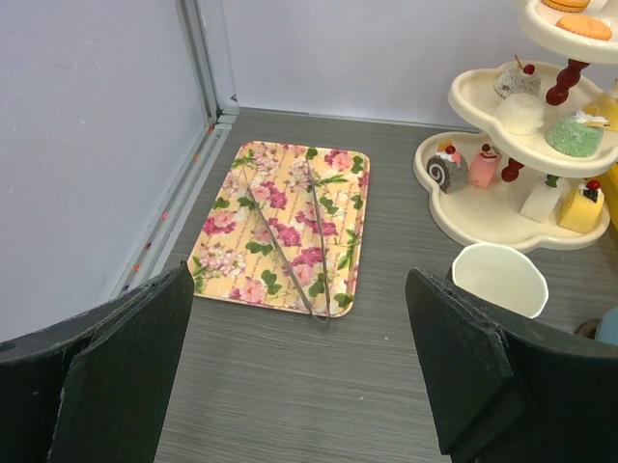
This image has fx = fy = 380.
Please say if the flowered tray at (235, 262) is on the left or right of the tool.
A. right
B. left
B
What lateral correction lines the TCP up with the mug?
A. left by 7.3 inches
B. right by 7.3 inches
B
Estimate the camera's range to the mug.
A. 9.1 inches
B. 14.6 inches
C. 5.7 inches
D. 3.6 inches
B
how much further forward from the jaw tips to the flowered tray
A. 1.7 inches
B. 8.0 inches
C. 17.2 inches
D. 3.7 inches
B
